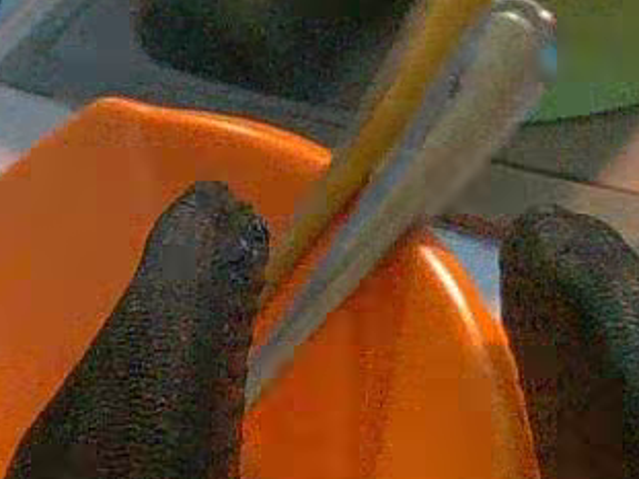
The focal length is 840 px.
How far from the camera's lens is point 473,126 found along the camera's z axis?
0.416 feet

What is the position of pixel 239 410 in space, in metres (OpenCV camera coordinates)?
(-0.008, 0.017, 0.083)

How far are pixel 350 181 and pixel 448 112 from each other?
0.070ft

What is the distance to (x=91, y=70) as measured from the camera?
38.6cm

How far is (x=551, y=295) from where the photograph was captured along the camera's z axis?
0.279ft

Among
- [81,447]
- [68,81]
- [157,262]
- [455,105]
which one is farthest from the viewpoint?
[68,81]

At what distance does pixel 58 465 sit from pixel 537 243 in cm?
5.4

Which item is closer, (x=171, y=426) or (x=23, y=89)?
(x=171, y=426)

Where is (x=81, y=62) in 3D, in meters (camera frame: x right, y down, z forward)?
(-0.115, -0.085, 0.396)

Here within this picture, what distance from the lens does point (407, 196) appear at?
133 millimetres

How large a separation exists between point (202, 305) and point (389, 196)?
6.1 centimetres

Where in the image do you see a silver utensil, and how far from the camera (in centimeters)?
(459, 109), 12.7 centimeters

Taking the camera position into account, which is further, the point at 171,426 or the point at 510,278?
the point at 510,278

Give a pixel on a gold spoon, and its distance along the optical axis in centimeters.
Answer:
[428, 48], 13.2 centimeters

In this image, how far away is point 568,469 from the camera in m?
0.080

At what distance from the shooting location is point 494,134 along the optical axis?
0.418 ft

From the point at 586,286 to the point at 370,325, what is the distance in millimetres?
75

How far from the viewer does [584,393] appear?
0.076m

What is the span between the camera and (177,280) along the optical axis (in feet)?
0.265
